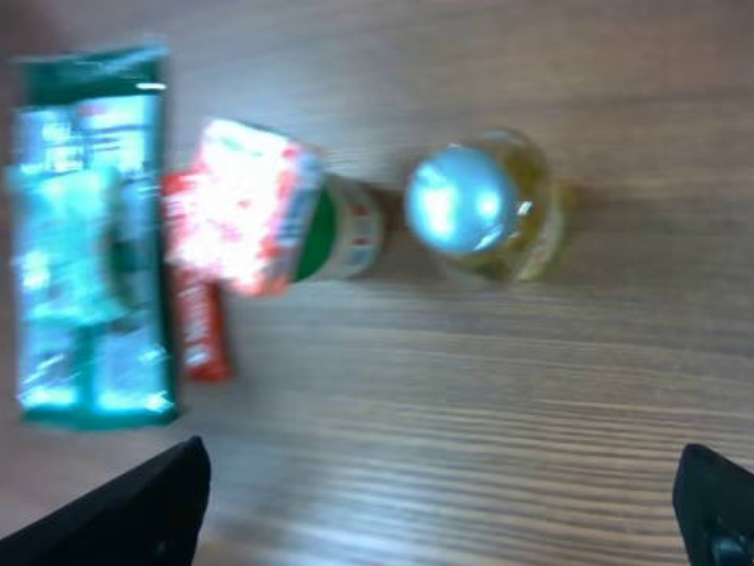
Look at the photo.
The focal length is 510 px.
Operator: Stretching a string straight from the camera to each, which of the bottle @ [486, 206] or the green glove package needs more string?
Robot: the green glove package
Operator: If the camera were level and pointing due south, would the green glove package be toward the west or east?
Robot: east
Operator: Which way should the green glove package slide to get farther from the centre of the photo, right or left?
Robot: left
